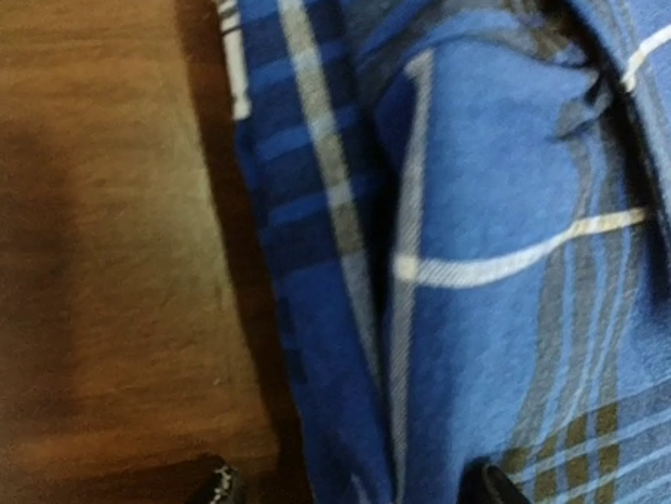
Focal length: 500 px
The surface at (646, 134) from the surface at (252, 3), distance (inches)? 2.9
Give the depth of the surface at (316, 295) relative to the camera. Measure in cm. 7.7
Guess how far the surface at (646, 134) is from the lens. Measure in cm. 7.8
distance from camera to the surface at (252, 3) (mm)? 67
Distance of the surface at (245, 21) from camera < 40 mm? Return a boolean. False
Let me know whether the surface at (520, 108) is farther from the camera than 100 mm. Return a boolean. False
